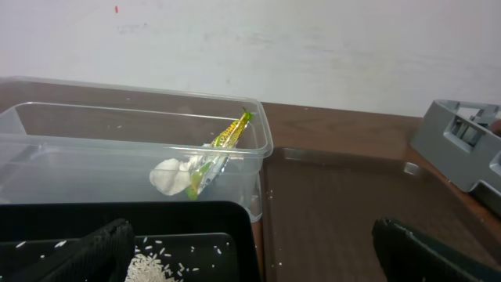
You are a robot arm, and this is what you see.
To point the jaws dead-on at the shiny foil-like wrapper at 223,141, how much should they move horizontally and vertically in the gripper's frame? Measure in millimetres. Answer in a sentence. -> Move the gripper 38 millimeters to the left and 74 millimeters down.
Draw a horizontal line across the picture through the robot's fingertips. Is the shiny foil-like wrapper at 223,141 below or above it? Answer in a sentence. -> The shiny foil-like wrapper at 223,141 appears above the robot's fingertips in the picture.
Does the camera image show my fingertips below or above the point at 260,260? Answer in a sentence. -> In the camera image, the fingertips are above the point at 260,260.
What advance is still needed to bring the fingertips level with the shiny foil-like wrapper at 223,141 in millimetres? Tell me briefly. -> Close to 227 millimeters.
